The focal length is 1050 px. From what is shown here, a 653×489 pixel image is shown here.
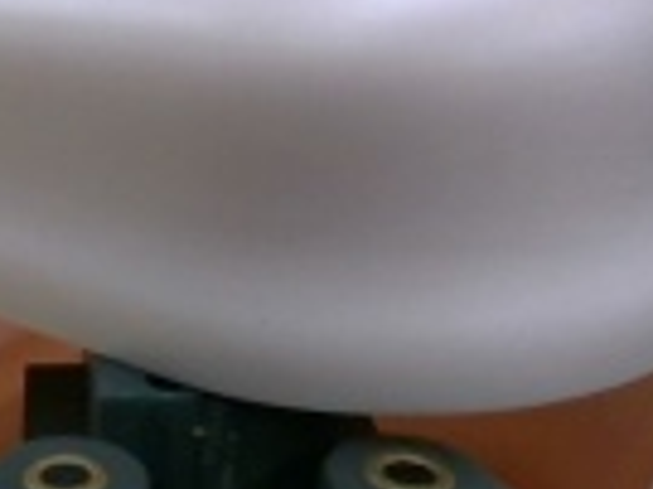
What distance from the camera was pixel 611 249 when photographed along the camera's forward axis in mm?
79

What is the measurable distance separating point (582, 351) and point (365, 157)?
0.80 inches

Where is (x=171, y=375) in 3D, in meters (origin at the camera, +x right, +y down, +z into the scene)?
(-0.012, 0.010, 0.081)

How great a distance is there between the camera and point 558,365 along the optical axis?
77 millimetres

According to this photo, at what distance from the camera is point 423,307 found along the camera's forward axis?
0.246 ft

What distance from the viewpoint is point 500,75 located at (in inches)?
2.88

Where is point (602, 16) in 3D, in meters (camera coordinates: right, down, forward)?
(0.018, -0.015, 0.077)

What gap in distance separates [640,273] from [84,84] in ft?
0.14

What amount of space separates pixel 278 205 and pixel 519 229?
1.6 cm

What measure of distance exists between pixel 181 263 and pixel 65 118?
0.01 metres

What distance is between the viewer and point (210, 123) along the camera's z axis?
74mm

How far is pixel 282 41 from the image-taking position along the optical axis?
72mm

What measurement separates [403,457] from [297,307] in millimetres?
13

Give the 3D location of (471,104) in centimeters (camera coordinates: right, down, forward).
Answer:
(0.9, -0.9, 7.3)

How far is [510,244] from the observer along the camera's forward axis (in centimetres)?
7.6

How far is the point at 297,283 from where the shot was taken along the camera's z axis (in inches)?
2.96

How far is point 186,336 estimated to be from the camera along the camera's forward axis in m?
0.08
